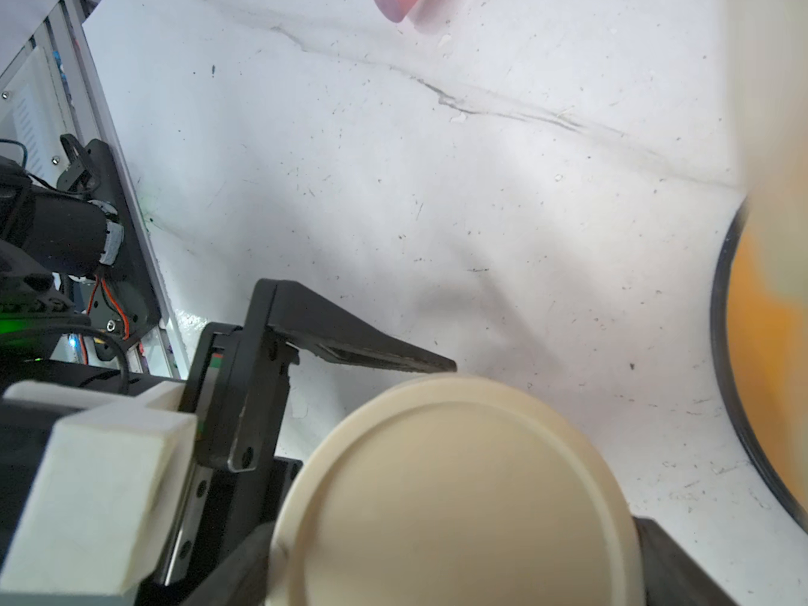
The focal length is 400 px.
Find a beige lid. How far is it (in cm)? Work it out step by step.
Location: (455, 561)
Edges: (275, 529), (634, 529)
Size in pixels = 634 - 275 = 359 px
Physical size ≈ 7.5 cm
Distance = focal length × physical size / size in pixels = 400 × 7.5 / 359 = 8.4 cm
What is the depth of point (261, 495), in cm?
18.4
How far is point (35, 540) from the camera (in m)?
0.08
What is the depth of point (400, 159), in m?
0.27
